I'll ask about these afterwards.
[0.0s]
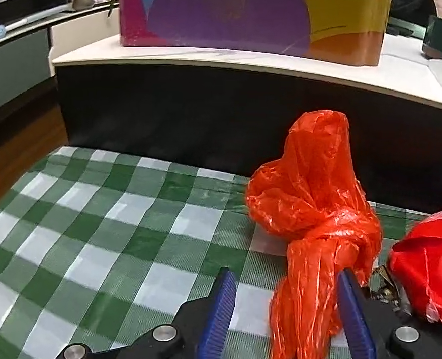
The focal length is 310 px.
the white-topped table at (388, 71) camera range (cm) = 21.1
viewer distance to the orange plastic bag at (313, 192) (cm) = 16.0
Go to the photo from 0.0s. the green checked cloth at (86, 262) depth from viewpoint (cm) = 19.4
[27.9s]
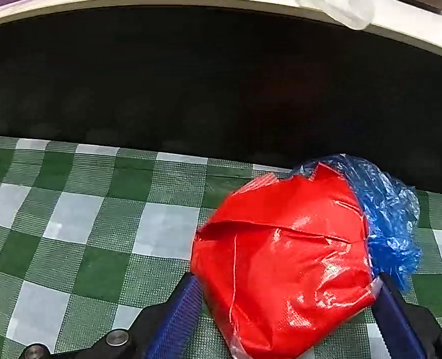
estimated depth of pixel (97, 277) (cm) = 13.7
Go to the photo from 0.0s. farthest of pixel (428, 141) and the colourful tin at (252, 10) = colourful tin at (252, 10)
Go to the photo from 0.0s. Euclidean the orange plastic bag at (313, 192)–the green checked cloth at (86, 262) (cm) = 15.5
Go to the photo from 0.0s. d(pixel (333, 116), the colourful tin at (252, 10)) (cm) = 12.2
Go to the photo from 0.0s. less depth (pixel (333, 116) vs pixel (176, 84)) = pixel (333, 116)
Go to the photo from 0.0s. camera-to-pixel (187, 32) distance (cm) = 24.3
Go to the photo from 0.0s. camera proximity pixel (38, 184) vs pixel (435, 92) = pixel (435, 92)
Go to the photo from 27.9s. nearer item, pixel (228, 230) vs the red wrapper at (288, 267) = red wrapper at (288, 267)
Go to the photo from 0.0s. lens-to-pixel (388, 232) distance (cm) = 20.4
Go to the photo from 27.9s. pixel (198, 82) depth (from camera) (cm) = 15.2
